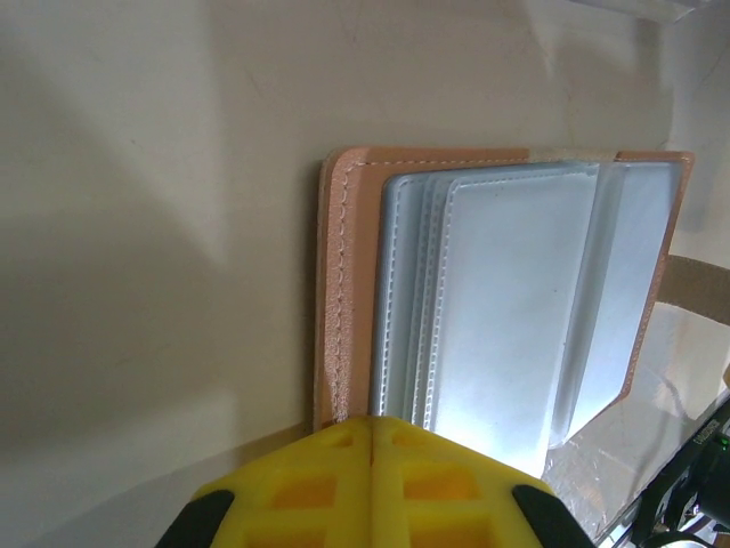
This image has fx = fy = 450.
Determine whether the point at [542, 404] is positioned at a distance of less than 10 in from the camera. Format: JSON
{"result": true}
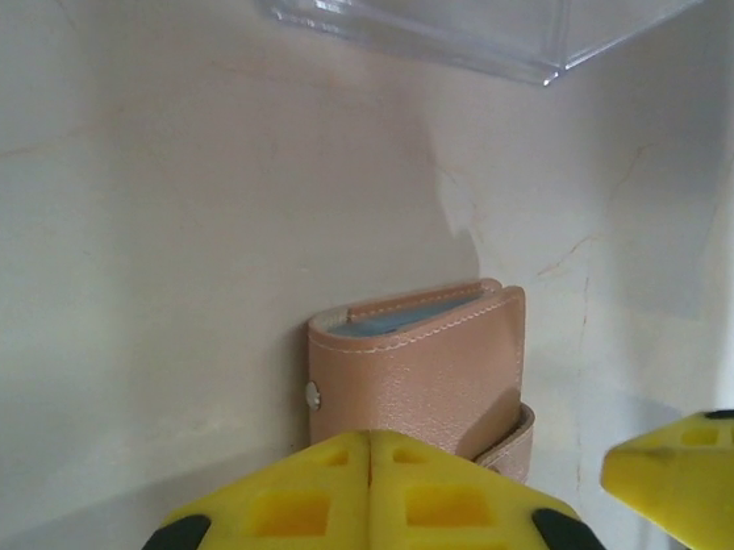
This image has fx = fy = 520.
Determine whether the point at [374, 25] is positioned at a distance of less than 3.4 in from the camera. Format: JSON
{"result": false}
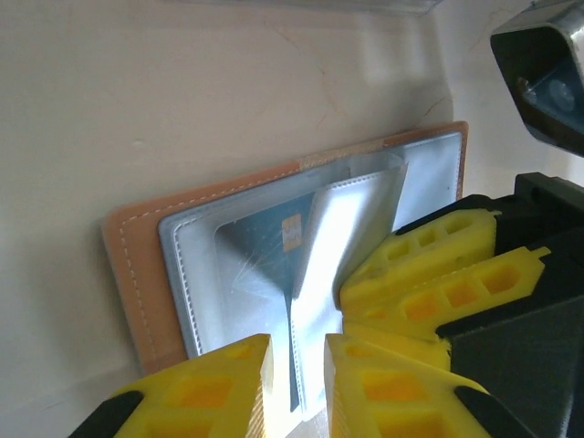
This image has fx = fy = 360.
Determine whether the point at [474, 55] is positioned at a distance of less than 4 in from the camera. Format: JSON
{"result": false}
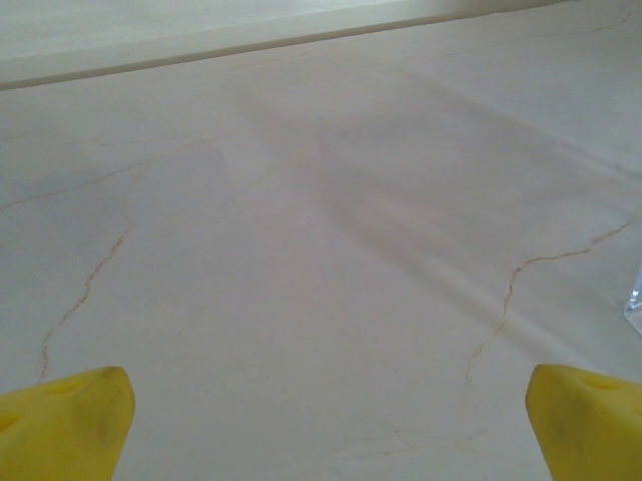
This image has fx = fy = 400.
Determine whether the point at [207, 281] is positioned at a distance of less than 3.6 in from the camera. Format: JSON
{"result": false}
